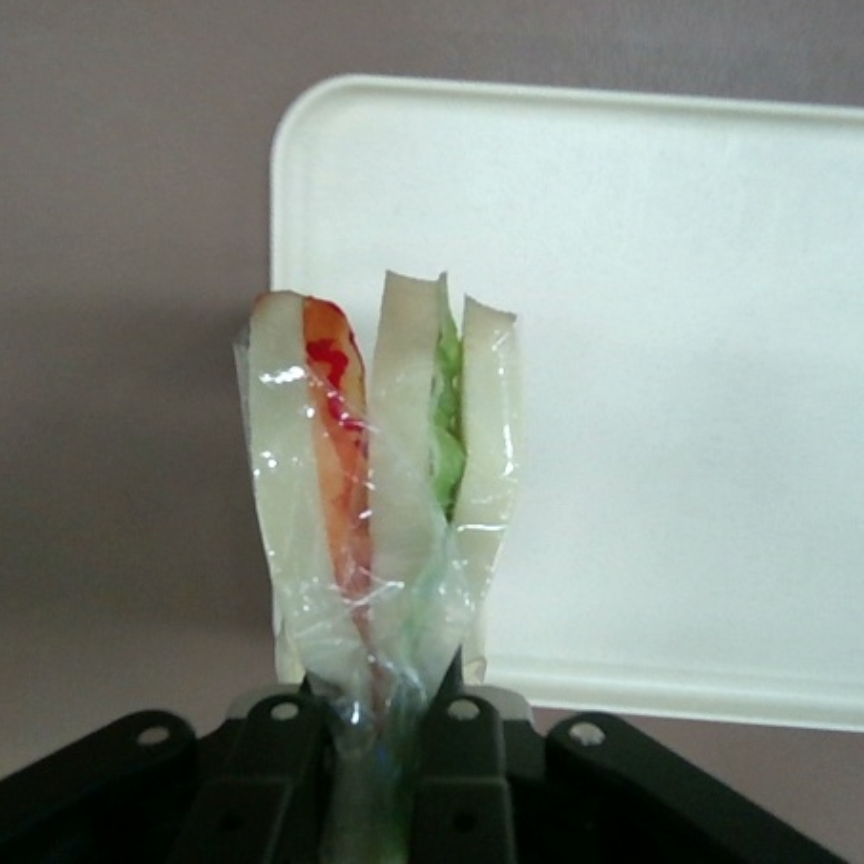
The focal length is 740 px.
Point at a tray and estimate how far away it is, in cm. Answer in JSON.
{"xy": [752, 370], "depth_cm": 30.6}
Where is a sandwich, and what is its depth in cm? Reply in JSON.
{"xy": [380, 485], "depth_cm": 13.7}
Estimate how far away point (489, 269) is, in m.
0.300
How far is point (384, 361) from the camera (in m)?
0.153
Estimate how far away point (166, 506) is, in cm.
33.8
